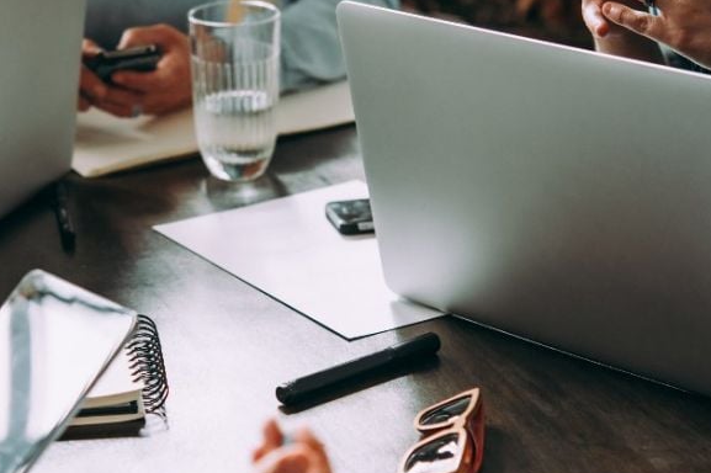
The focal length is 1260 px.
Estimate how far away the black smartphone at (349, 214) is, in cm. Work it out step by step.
Opposite edges: (324, 215), (372, 215)
Actual span parallel to the image plane: about 4.7 cm
Apparent span = 372 - 324 = 48 px
Depth = focal length * actual span / apparent span = 1260 * 4.7 / 48 = 123.4 cm
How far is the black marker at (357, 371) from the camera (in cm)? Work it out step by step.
Opposite edges: (276, 400), (440, 339)
Actual span parallel to the image plane: about 13.3 cm
Apparent span = sqrt((440 - 276)^2 + (400 - 339)^2) = 175 px
Depth = focal length * actual span / apparent span = 1260 * 13.3 / 175 = 95.8 cm
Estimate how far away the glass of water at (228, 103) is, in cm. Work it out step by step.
Opposite edges: (234, 0), (234, 183)
Actual span parallel to the image plane: about 18.9 cm
Apparent span = 183 - 0 = 183 px
Depth = focal length * actual span / apparent span = 1260 * 18.9 / 183 = 130.1 cm
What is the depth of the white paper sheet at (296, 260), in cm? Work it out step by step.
Opposite edges: (154, 228), (439, 314)
Actual span parallel to the image plane: about 27.8 cm
Apparent span = sqrt((439 - 154)^2 + (314 - 228)^2) = 298 px
Depth = focal length * actual span / apparent span = 1260 * 27.8 / 298 = 117.5 cm
